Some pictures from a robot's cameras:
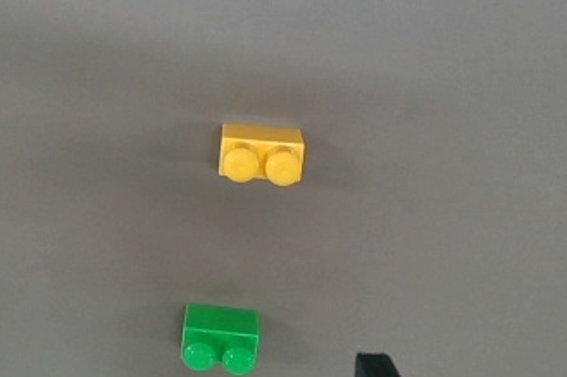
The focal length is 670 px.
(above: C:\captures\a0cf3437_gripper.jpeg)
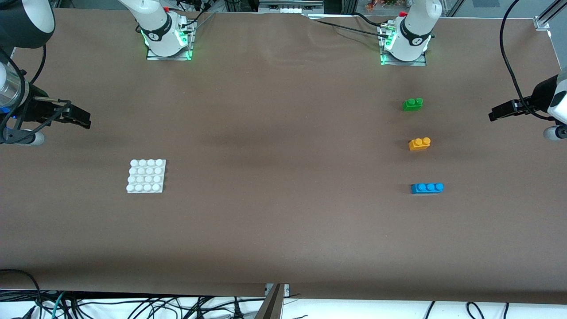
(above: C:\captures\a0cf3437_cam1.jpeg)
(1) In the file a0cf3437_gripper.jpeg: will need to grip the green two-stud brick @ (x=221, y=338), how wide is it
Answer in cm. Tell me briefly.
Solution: The green two-stud brick @ (x=221, y=338) is roughly 6.5cm across.
